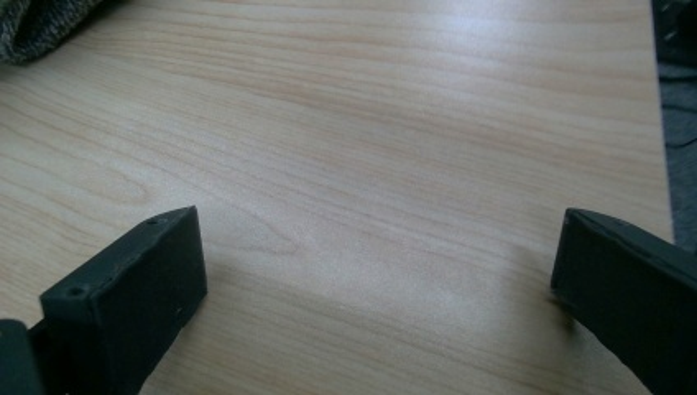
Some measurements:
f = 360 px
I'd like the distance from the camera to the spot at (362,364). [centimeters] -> The depth is 9.9 cm.
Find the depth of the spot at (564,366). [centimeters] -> That's 9.7 cm.
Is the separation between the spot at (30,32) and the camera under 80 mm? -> No.
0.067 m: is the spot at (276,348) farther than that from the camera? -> Yes.
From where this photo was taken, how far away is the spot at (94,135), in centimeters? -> I'd say 13.5 cm.
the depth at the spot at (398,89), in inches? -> About 5.5 in.
